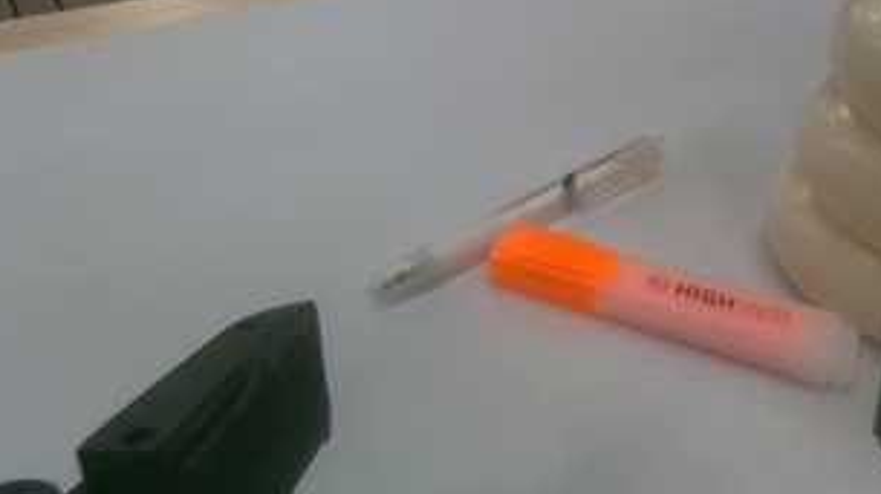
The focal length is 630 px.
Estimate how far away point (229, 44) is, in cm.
32.9
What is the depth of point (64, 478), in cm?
16.2
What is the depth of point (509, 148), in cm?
27.9
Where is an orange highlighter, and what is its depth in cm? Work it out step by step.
Location: (778, 333)
Opposite edges: (495, 246), (856, 358)
Size in pixels = sqrt((856 - 495)^2 + (358 - 246)^2) = 378 px
Actual size ≈ 12.0 cm
Distance from the camera = focal length * actual size / size in pixels = 630 * 12.0 / 378 = 20.0 cm
